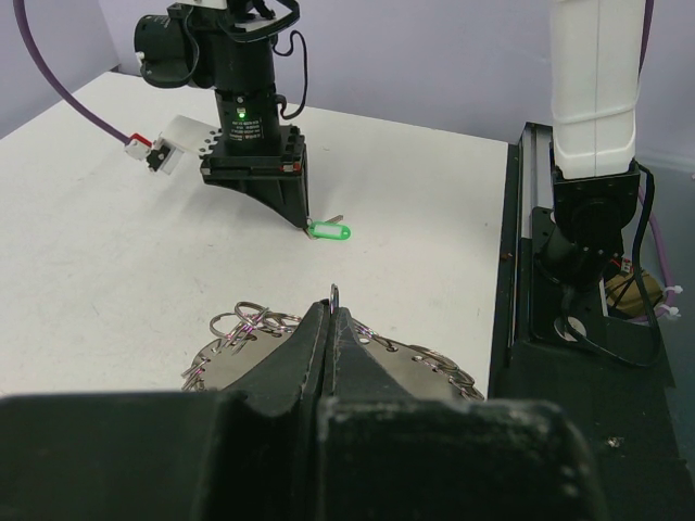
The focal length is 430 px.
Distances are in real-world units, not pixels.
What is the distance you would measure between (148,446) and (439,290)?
1.402ft

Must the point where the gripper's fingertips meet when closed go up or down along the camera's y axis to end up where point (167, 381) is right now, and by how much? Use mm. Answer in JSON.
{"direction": "down", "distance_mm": 83}

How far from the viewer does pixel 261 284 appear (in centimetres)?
44.1

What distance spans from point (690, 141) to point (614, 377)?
43.1cm

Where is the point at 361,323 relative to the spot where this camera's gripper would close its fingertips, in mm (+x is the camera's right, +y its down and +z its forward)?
(20, 39, 257)

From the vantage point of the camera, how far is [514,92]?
2.078 ft

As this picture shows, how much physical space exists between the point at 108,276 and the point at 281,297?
0.611 feet

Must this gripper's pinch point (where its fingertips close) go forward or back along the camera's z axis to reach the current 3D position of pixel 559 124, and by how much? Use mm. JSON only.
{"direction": "forward", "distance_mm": 180}

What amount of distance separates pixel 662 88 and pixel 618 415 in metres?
0.466

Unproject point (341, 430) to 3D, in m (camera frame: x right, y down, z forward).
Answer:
(0.000, 0.012, 0.032)

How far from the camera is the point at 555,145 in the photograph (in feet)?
1.134

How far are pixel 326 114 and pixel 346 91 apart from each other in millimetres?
69

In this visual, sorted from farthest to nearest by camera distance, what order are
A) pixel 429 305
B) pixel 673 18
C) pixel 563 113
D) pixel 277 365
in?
pixel 673 18
pixel 429 305
pixel 563 113
pixel 277 365

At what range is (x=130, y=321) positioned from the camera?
0.406 meters

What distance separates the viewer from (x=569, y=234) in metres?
0.393

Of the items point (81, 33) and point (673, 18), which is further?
point (81, 33)

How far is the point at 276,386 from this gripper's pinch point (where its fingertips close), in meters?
0.070

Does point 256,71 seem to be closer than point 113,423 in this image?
No

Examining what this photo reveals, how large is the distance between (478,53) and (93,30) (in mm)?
639

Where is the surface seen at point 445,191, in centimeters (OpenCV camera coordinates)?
(13.0, -9.5, 55.3)

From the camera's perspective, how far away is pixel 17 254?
0.460 m

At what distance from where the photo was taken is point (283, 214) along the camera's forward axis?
0.474m

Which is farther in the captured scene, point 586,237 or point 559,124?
point 586,237

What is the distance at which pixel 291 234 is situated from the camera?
19.30 inches

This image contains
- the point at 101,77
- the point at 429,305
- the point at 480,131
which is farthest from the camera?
the point at 101,77

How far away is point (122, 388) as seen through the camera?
362 mm

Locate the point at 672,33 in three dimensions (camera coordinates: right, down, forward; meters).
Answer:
(0.408, -0.289, 0.527)
